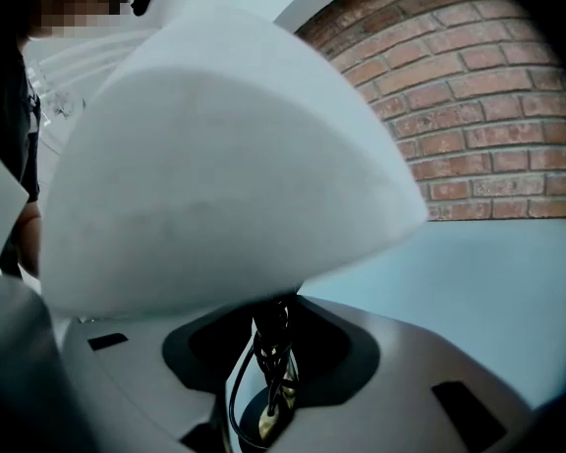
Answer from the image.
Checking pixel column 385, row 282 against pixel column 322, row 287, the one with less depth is pixel column 385, row 282.
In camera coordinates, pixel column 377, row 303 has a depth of 23 cm.
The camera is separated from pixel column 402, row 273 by 25 cm.
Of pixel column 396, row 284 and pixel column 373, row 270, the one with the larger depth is pixel column 373, row 270.
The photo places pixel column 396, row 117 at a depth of 28 cm.
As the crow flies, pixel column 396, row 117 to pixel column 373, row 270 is 39 cm.
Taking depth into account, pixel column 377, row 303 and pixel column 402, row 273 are 9 cm apart.
